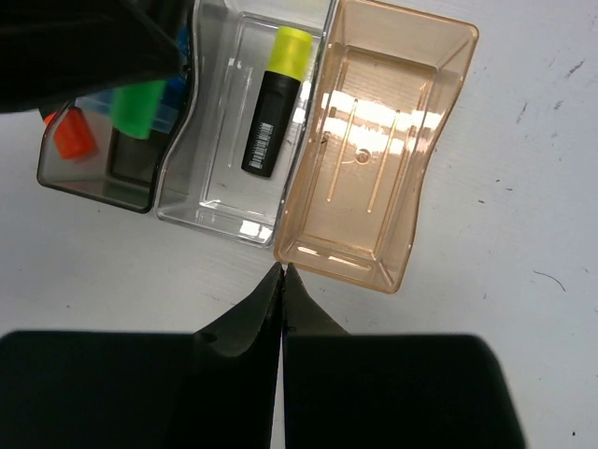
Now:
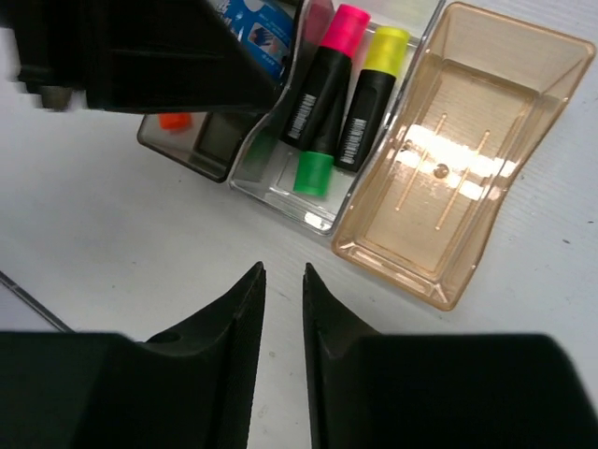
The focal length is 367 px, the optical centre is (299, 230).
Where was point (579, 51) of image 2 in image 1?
[465, 32]
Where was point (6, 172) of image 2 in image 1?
out of view
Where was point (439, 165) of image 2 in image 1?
[360, 150]
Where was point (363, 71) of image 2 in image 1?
[266, 73]
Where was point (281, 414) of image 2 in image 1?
hidden
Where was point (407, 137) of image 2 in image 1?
[325, 129]
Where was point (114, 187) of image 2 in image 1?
[23, 231]
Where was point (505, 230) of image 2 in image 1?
[429, 201]
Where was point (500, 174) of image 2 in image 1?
[416, 150]
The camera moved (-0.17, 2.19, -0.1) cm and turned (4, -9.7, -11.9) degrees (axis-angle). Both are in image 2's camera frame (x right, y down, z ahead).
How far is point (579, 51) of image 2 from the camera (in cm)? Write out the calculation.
In image 1: (465, 32)
Lens distortion: small
With the camera's turn undone = (465, 32) rotated by (-4, 9.7, 11.9) degrees = (578, 92)
Shift in y = 92 − 51 = 41 px
Pixels from centre = 92 − 230 = -138 px
Depth = (focal length × move down − pixels from centre × move ahead) / shift = (367 × 2.19 − (-138) × (-0.1)) / 41 = (803.73 − 13.8) / 41 = 789.93 / 41 = 19.3 cm
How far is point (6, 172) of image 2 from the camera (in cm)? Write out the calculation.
In image 1: out of view, so can't triangulate
Depth by eye ≈ 39.1 cm
